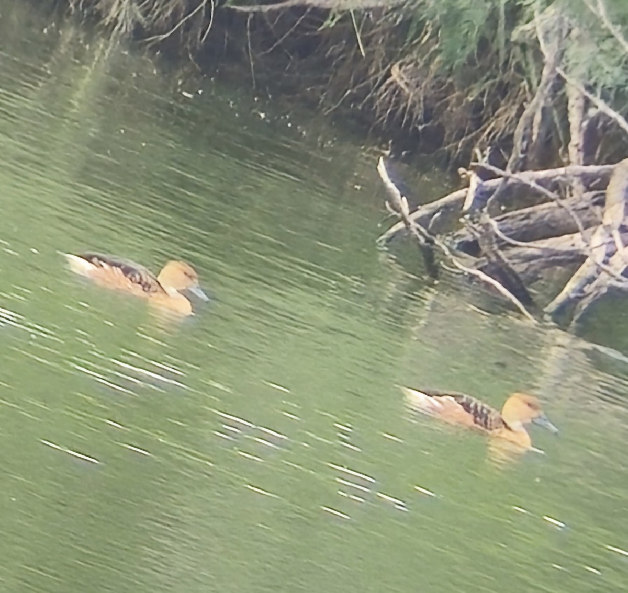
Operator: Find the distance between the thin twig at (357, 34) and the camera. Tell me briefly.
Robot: I'd estimate 15.0 feet.
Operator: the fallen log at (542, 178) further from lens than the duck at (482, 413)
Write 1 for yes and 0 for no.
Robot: 1
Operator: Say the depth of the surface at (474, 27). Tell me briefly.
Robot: Approximately 14.5 feet.
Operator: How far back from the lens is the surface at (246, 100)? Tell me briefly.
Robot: Somewhere near 14.8 feet.
